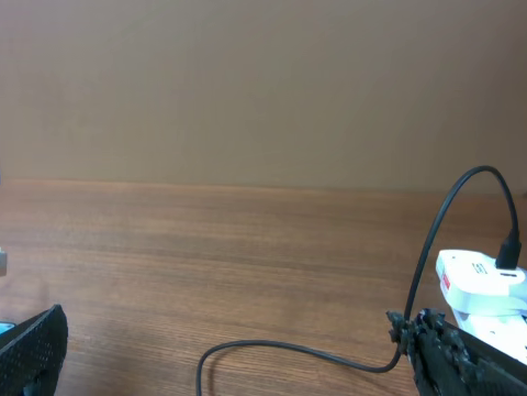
Operator: In the approach direction, what's the distance between the fingertips and the socket at (490, 288) (inches)? Return JSON.
Robot: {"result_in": 6.5}
Operator: Is the gripper to the left of the socket at (490, 288) in the image? Return JSON.
Robot: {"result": true}
